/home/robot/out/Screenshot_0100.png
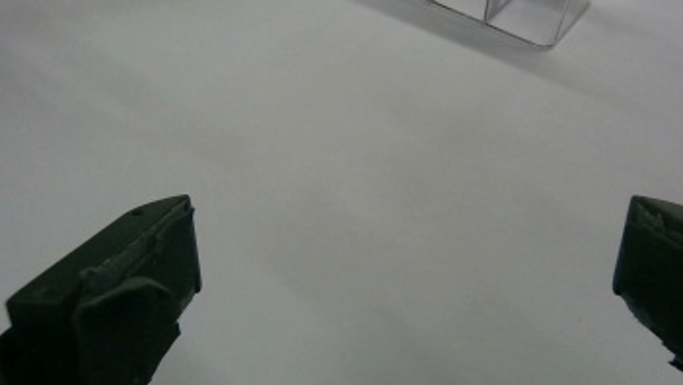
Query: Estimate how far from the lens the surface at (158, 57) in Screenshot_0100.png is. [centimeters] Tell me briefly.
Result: About 28.2 cm.
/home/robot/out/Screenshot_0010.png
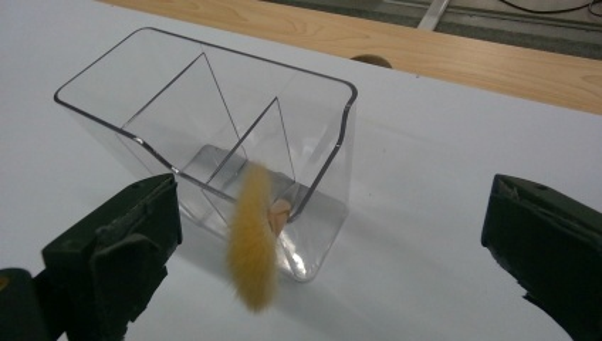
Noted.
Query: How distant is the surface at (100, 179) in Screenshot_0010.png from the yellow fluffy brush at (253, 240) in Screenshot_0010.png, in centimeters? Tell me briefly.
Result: Around 23.8 cm.
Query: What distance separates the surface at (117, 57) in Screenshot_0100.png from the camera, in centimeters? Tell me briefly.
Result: I'd say 28.8 cm.
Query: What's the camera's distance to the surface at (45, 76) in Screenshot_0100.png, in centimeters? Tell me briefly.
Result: I'd say 28.7 cm.
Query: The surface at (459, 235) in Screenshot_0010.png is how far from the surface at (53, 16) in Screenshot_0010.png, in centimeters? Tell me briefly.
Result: I'd say 52.9 cm.
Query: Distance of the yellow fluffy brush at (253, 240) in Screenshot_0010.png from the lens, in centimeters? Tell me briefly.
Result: 5.6 cm or so.
